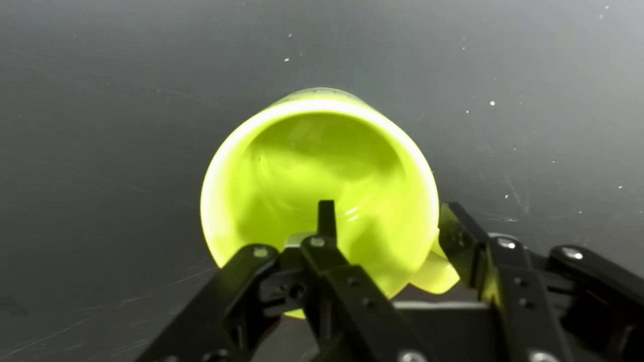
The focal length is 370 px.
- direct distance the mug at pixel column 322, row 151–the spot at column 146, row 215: 12.1 cm
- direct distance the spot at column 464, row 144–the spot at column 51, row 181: 25.4 cm
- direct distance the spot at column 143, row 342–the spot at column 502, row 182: 26.9 cm
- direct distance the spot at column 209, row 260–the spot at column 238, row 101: 10.7 cm
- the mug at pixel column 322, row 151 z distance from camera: 21.7 cm
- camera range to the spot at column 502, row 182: 22.9 cm
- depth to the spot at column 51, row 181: 22.9 cm
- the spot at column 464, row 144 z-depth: 22.2 cm
